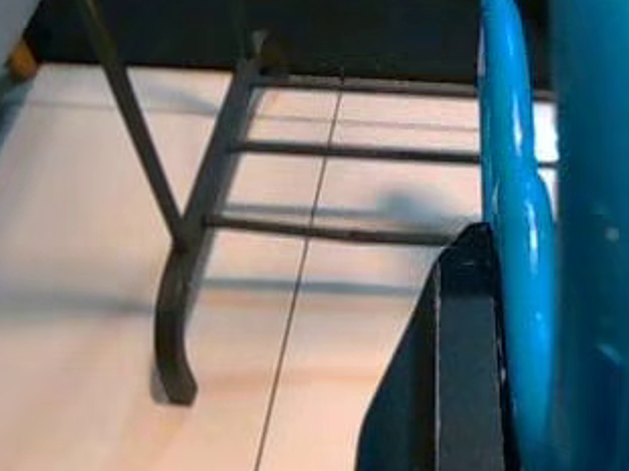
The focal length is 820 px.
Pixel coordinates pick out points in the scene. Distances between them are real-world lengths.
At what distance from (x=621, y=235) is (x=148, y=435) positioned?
36.80 inches

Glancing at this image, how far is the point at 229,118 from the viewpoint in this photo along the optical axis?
40.41 inches

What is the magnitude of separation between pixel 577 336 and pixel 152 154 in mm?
769

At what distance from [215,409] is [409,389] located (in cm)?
89.3

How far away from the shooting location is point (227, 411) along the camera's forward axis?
3.097ft

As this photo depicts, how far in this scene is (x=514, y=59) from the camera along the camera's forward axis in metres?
0.113

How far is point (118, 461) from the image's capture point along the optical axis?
0.930 m

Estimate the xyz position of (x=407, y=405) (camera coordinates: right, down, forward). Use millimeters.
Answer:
(9, 15, 77)

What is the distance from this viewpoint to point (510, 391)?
75 mm

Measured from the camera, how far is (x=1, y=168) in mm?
1198

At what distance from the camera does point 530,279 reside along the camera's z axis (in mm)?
80

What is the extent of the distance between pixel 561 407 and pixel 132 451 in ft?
3.031

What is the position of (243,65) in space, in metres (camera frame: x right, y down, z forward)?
(-0.090, -0.217, 1.071)

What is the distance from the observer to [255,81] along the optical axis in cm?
111.3

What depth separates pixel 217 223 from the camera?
0.956 m

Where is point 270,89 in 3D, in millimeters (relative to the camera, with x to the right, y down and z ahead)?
(-65, -215, 1235)
